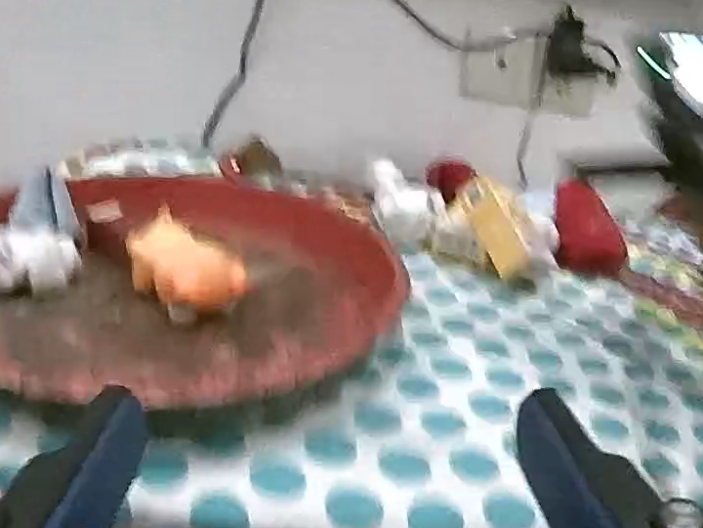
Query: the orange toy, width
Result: about 5 centimeters
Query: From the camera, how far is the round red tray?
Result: about 44 centimeters
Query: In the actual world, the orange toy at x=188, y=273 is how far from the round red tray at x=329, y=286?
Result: about 12 centimeters
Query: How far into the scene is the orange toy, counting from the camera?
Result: about 35 centimeters
